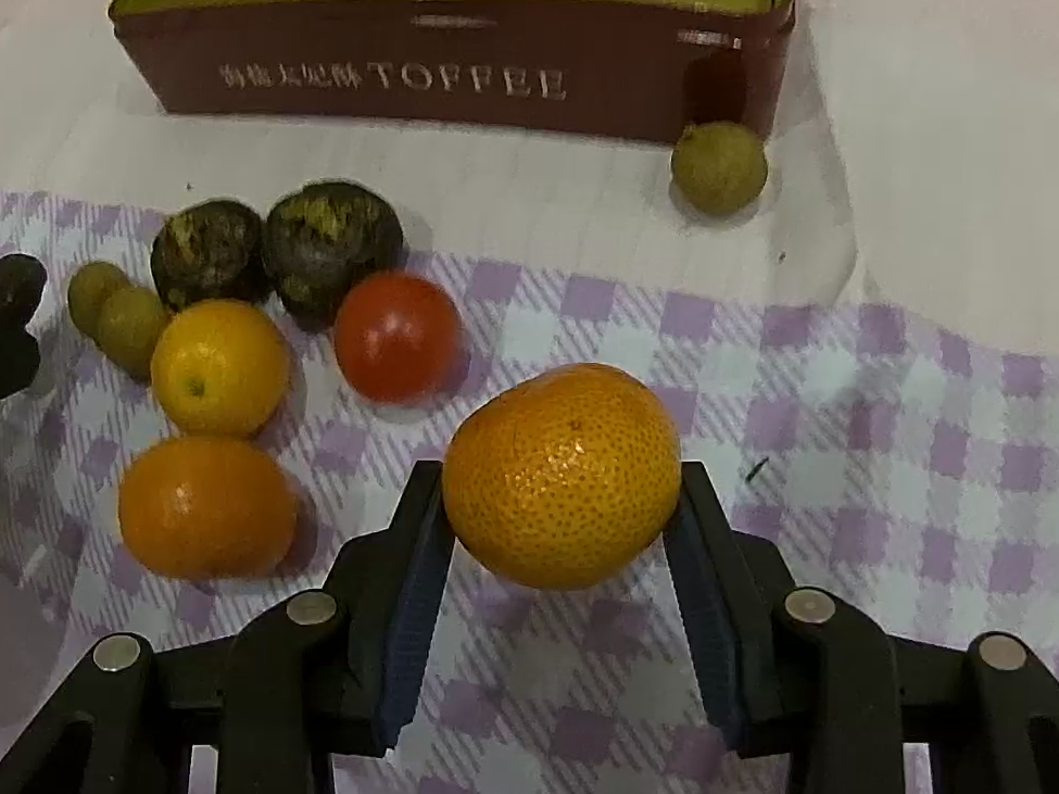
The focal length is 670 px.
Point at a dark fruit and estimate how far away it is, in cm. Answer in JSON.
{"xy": [333, 230], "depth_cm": 16.2}
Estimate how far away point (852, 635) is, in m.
0.070
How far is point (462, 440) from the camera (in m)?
0.108
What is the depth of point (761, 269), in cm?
17.4
